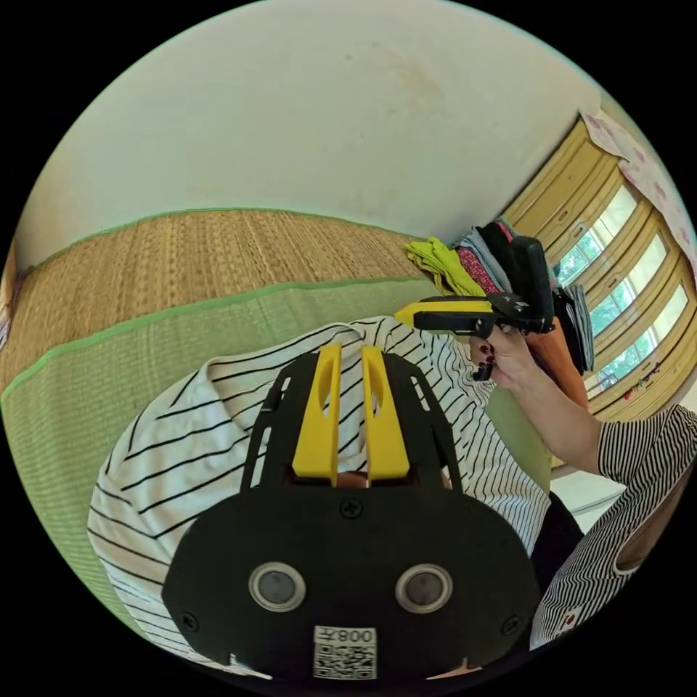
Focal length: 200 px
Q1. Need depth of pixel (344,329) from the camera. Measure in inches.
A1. 12.6

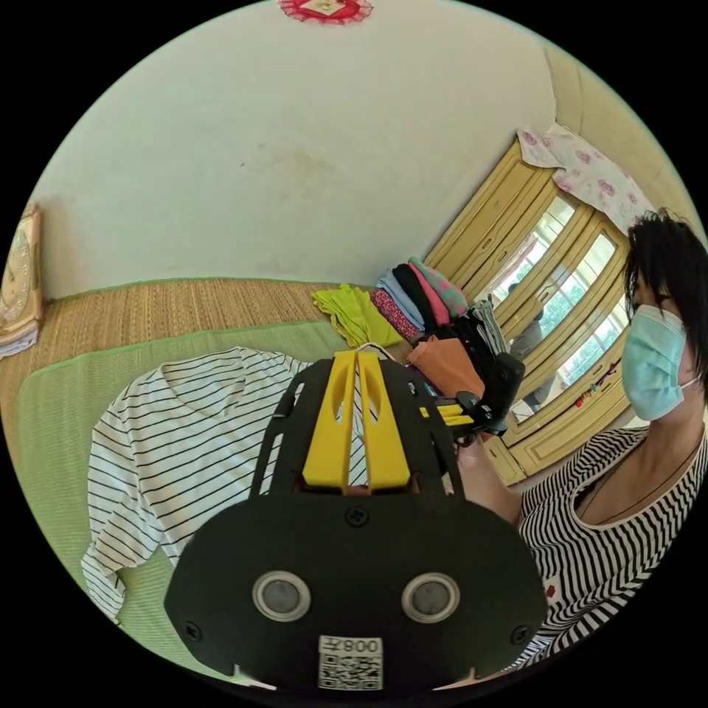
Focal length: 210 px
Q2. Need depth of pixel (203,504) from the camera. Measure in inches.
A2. 11.0

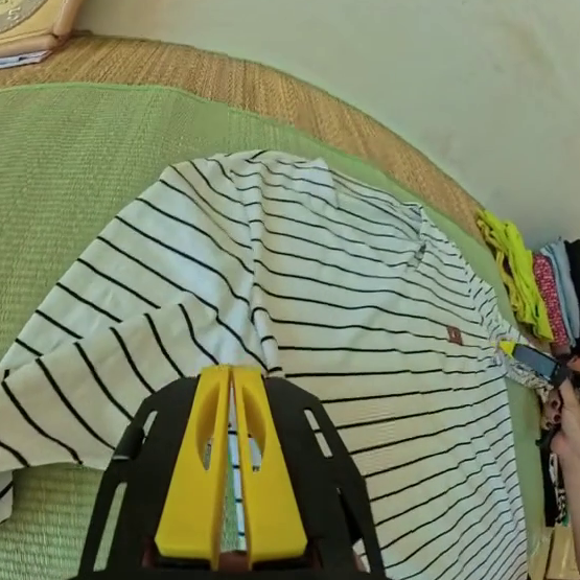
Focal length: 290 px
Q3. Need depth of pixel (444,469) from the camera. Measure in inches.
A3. 12.3

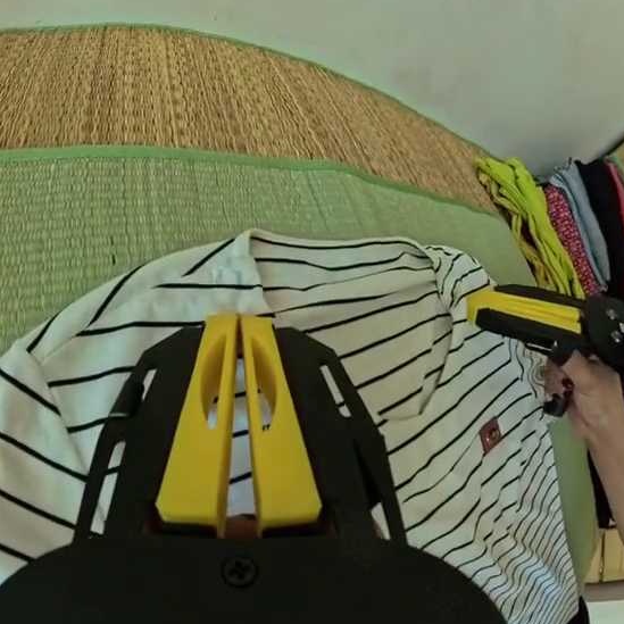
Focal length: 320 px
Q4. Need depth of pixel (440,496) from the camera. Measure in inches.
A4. 9.8

